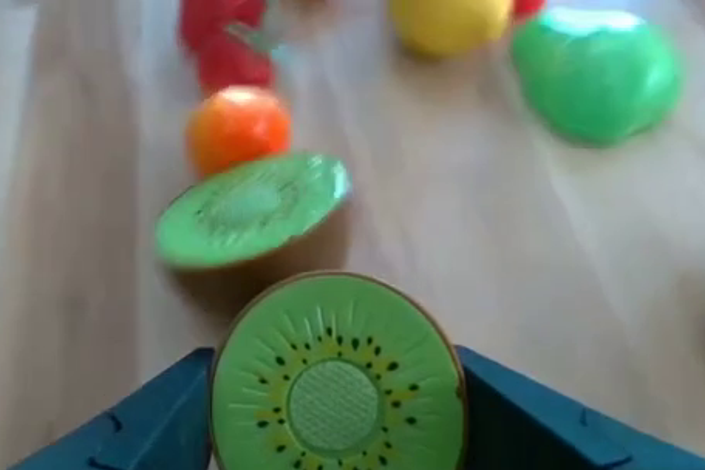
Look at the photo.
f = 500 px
(1) Shift needed to aim at the orange fruit near (238, 132), excluding any forward motion?
Solution: left 2.5 centimeters, then up 4.5 centimeters
(2) Tell me whether the round brown skin near (221, 288) is left or right of the end effector.
Solution: left
(3) How far forward, along the gripper's axis, is the orange fruit near (238, 132) from the tips of the jaws?
Solution: 5.1 centimeters
(4) Work out how far the round brown skin near (221, 288) is from the camera's viewpoint.
Solution: 11.4 centimeters
(5) Give the distance from the end effector fingertips to the half kiwi near (337, 416).
Solution: 2.2 centimeters
